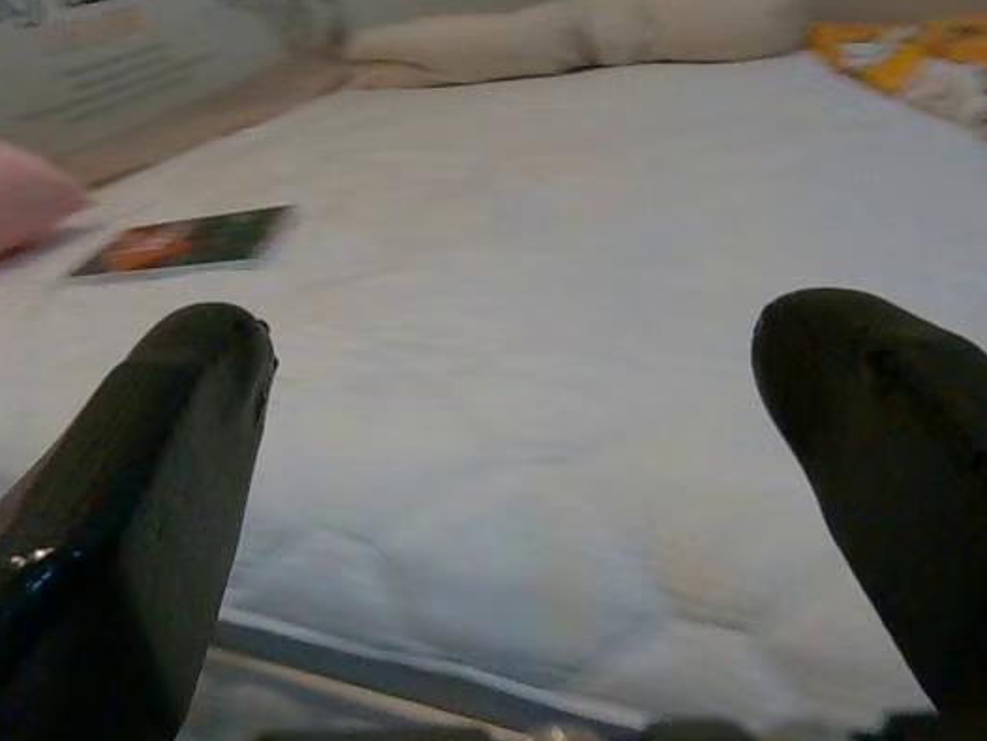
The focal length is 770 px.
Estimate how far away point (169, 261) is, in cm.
74.5
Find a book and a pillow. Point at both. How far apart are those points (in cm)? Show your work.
Book: at (229, 239), depth ≈ 78.2 cm
Pillow: at (8, 192), depth ≈ 80.2 cm
Difference across the image ≈ 24.5 cm
Depth difference = 80.2 − 78.2 = 2.0 cm
Total distance = √(difference across the image² + depth difference²) = √(24.5² + 2.0²) = 24.6 cm
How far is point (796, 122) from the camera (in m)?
0.870
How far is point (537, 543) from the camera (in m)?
0.369
